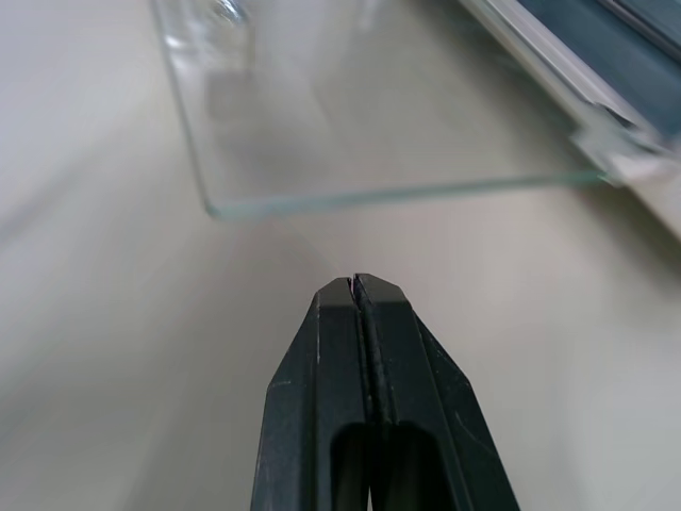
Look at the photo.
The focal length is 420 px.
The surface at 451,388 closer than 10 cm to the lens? Yep
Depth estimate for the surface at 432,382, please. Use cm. 6.3 cm
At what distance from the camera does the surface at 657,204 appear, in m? 0.142 m
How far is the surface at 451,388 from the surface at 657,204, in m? 0.127 m
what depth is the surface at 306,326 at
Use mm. 73 mm
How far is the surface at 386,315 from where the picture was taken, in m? 0.073 m
